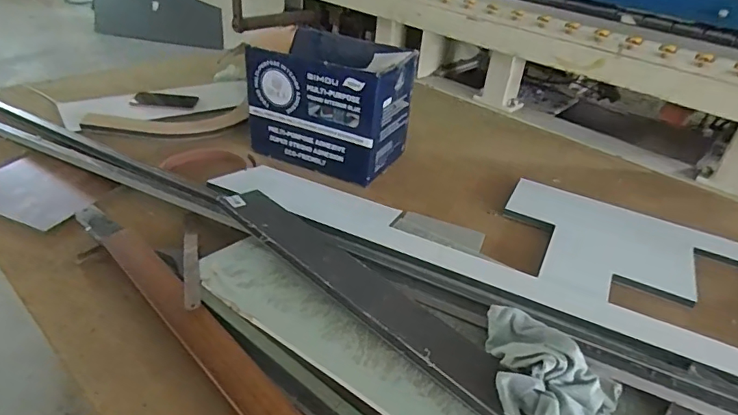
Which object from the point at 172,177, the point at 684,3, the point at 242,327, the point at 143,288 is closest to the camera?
the point at 242,327

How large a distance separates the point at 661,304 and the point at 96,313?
848 millimetres

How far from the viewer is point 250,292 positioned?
0.685 m

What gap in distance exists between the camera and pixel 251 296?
2.226ft

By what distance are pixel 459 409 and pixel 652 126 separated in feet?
4.676

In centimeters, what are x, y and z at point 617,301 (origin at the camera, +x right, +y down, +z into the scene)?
(39.0, 14.8, 77.8)

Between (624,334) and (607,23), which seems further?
(607,23)

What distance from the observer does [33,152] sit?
1033mm

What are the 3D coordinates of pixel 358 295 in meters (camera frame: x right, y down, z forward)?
(-0.014, 0.116, 0.653)

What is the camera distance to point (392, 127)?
105.8 centimetres

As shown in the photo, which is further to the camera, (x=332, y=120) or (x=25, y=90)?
(x=25, y=90)

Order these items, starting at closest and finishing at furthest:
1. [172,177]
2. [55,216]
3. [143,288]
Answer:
[143,288], [55,216], [172,177]

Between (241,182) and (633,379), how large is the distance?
0.665 metres

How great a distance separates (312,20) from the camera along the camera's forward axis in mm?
2046

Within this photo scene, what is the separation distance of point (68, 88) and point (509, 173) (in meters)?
1.234

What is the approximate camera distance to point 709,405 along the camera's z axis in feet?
1.828

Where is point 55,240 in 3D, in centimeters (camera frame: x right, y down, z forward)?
(-51.4, 5.3, 81.3)

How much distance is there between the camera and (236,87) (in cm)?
144.5

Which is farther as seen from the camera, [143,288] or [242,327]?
[143,288]

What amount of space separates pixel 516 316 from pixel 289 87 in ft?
2.118

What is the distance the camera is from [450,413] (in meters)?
0.543

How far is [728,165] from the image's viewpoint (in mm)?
1130

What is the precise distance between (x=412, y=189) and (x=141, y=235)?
21.19 inches
